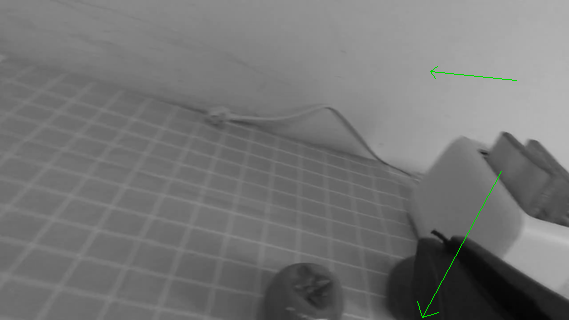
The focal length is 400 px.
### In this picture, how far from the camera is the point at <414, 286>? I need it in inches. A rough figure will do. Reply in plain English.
Depth: 5 inches.

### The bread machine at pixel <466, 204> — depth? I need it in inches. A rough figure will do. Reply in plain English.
Looks like 20 inches.

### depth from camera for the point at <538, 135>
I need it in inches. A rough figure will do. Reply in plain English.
I'd estimate 31 inches.

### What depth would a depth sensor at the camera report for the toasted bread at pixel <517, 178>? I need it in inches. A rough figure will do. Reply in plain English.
19 inches, roughly.

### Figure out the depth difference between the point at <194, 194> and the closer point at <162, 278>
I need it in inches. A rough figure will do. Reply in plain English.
Something like 5 inches.

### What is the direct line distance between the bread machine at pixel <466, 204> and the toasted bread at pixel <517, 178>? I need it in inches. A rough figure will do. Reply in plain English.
That's roughly 3 inches.

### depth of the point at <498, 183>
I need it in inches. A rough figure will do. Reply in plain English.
It's about 19 inches away.

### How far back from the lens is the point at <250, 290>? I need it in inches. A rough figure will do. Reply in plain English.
17 inches or so.

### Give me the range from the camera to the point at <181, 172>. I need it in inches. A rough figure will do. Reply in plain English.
Close to 22 inches.

